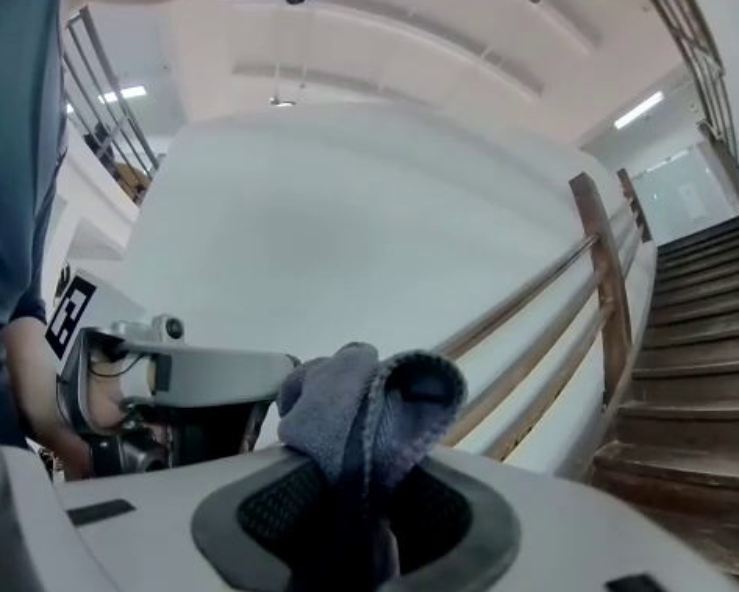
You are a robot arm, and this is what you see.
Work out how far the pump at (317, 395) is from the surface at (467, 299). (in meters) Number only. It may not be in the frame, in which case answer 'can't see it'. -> can't see it
the depth at the surface at (578, 302)? (in meters) Number only. -> 0.841
Which sits in front relative to the camera, the surface at (477, 181) or the surface at (275, 160)? -> surface at (275, 160)
